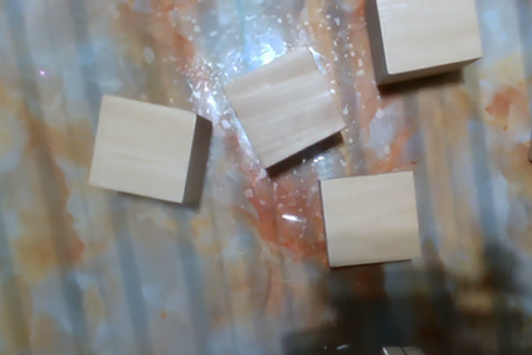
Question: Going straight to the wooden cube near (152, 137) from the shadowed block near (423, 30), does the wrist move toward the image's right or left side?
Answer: Left.

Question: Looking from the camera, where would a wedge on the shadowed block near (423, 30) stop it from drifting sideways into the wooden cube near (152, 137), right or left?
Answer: Left.

